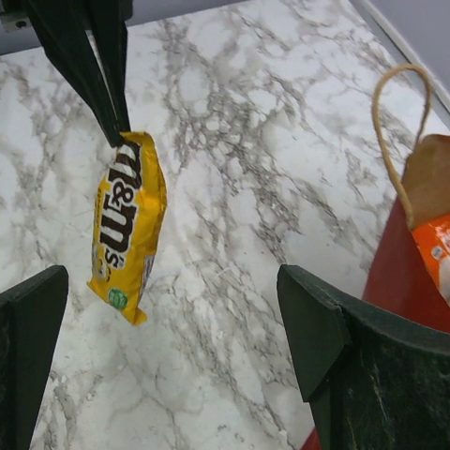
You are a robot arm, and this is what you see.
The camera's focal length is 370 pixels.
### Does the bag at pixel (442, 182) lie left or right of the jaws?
right

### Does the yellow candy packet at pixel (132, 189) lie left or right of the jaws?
left

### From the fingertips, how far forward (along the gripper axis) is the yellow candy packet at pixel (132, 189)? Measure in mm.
69 mm

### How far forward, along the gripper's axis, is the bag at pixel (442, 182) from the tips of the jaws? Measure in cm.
15.0 cm

